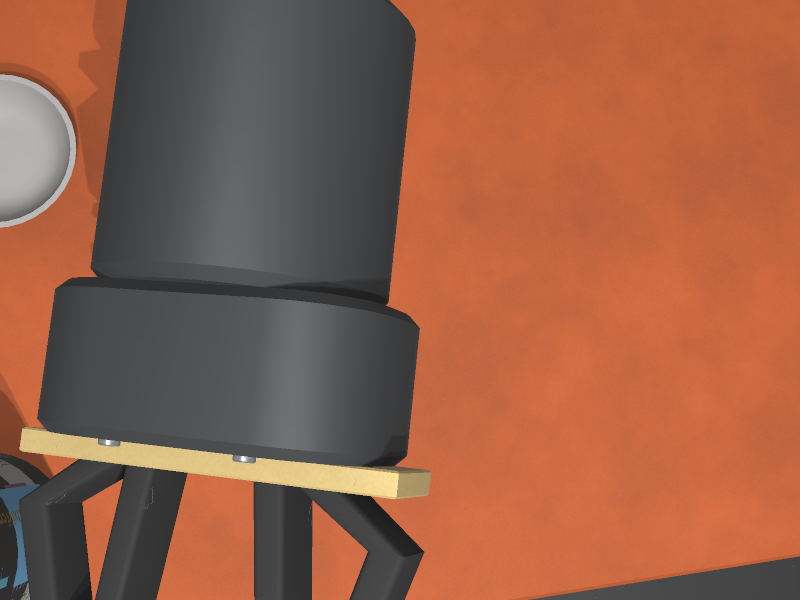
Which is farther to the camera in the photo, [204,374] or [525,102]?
[525,102]

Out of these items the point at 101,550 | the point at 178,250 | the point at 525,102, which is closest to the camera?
the point at 178,250

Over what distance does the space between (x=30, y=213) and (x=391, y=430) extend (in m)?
0.371

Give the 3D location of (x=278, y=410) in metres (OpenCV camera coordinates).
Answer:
(-0.025, 0.023, 0.221)

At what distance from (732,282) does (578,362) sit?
0.097 meters

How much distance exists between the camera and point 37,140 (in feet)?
1.879

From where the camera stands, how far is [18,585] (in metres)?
0.464

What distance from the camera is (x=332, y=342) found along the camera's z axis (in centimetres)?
22.4

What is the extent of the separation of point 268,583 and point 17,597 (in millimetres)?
280

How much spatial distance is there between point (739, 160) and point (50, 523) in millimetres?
452

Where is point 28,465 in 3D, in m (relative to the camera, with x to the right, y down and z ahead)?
(-0.189, 0.084, 0.542)

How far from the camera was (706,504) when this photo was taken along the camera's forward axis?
1.866 feet

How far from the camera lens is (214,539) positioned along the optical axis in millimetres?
554

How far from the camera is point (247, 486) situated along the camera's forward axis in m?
0.559

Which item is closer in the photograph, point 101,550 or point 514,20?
point 101,550

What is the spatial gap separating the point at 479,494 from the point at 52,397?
0.354m

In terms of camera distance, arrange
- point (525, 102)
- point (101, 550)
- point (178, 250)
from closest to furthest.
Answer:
point (178, 250)
point (101, 550)
point (525, 102)

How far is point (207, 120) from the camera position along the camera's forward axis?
0.748ft

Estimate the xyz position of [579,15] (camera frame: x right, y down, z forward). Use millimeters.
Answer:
(101, -160, 601)

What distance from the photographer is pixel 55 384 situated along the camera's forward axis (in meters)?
0.241

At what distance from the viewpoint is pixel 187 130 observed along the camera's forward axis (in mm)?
229

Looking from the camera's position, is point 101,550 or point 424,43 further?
point 424,43

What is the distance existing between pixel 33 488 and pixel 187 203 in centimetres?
33.3
